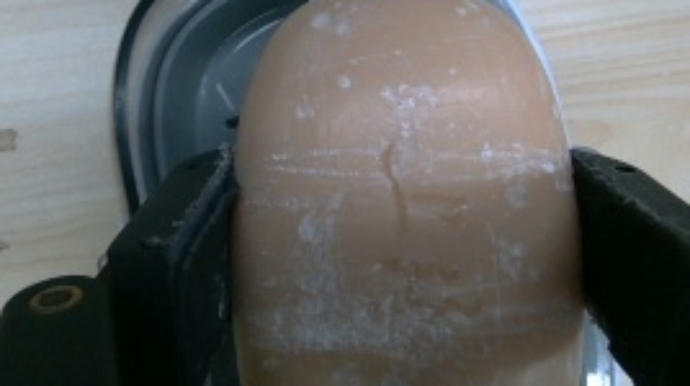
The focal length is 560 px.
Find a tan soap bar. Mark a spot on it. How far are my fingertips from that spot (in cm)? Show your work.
Where the fingertips would meet: pixel (400, 191), depth ~ 11.4 cm
Tan soap bar: pixel (408, 238), depth ~ 7.4 cm
Ahead = object depth - fingertip depth = 7.4 - 11.4 = -4.0 cm
Right of the fingertips ~ -0.2 cm
Down from the fingertips ~ 0.3 cm
Straight-line distance = sqrt(ahead**2 + right**2 + down**2) = sqrt((-4.0)**2 + (-0.2)**2 + 0.3**2) = 4.0 cm
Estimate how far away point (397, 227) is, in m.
0.074
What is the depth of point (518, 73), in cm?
8.2
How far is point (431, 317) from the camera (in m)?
0.074
